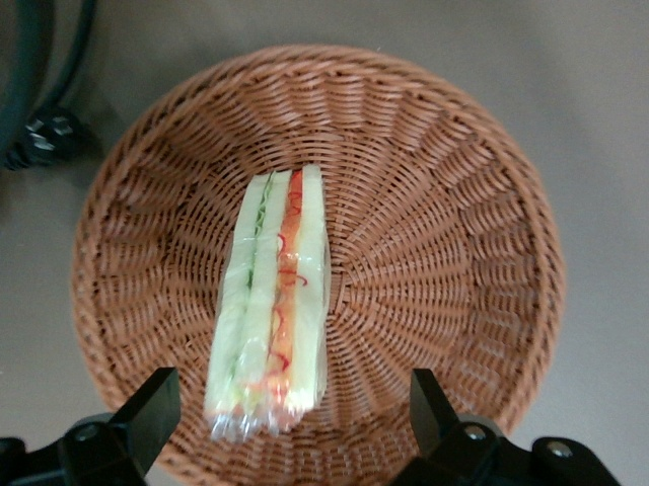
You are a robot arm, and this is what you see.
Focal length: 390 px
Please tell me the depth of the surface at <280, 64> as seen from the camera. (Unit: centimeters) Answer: 21.4
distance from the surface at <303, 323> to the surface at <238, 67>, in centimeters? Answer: 14.3
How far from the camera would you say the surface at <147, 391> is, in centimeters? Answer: 12.7
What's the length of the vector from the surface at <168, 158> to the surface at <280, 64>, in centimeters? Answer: 8.7
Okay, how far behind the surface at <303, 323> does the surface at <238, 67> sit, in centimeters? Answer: 3.1
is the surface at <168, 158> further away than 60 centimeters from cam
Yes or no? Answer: no
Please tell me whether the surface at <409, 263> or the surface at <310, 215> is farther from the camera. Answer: surface at <409, 263>
